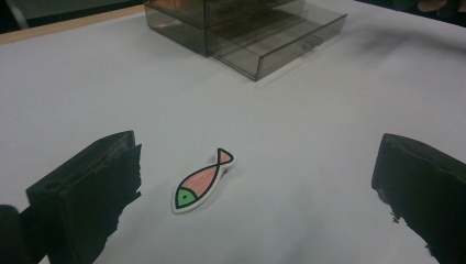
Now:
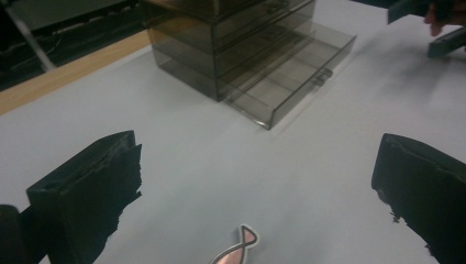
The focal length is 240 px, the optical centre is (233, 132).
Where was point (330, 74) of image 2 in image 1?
[319, 41]
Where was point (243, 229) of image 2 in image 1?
[219, 151]
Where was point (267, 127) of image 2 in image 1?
[254, 78]
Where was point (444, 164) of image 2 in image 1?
on the gripper
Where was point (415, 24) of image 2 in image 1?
[403, 18]
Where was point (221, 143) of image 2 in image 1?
[205, 88]
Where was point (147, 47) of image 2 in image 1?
[141, 13]
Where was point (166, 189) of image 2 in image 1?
[142, 120]
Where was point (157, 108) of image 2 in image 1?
[143, 57]
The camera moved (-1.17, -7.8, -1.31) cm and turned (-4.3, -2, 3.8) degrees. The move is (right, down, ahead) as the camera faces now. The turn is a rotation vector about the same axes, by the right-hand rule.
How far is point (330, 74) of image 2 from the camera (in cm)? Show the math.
Match in image 1: (319, 41)
Lens distortion: small
Without the rotation = (319, 41) rotated by (4.3, 2, -3.8) degrees = (324, 12)
Parallax in y = 12 - 74 = -62 px
Pixels from centre = 12 - 132 = -120 px
Depth = (focal length * move down - pixels from centre * move ahead) / parallax = (240 * (-7.8) - (-120) * (-1.31)) / (-62) = (-1872 - 157.2) / (-62) = -2029.2 / (-62) = 32.7 cm
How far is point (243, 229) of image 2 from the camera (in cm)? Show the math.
Match in image 1: (219, 151)
Lens distortion: small
Without the rotation = (219, 151) rotated by (4.3, 2, -3.8) degrees = (228, 134)
Parallax in y = 134 - 229 = -95 px
Pixels from centre = 134 - 132 = 2 px
Depth = (focal length * move down - pixels from centre * move ahead) / parallax = (240 * (-7.8) - 2 * (-1.31)) / (-95) = (-1872 - (-2.62)) / (-95) = -1869.38 / (-95) = 19.7 cm
